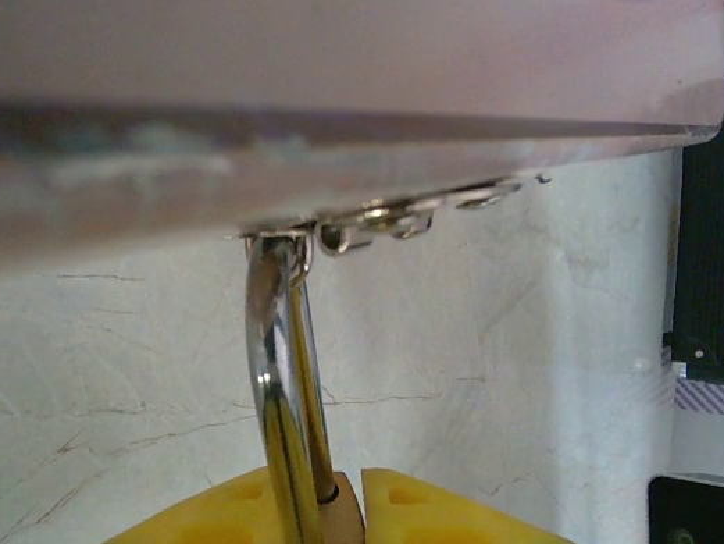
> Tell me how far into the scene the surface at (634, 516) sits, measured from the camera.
roughly 471 mm
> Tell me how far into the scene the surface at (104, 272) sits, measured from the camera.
roughly 101 mm
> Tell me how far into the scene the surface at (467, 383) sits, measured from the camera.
roughly 221 mm
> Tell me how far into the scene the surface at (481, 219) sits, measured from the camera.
roughly 228 mm
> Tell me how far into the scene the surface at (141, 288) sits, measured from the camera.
roughly 107 mm
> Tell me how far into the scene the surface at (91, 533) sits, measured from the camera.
roughly 98 mm
